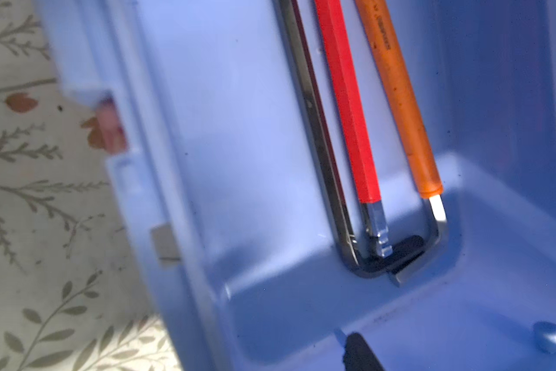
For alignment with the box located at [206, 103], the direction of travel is left.
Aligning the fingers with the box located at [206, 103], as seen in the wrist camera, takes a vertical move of 63 mm up.
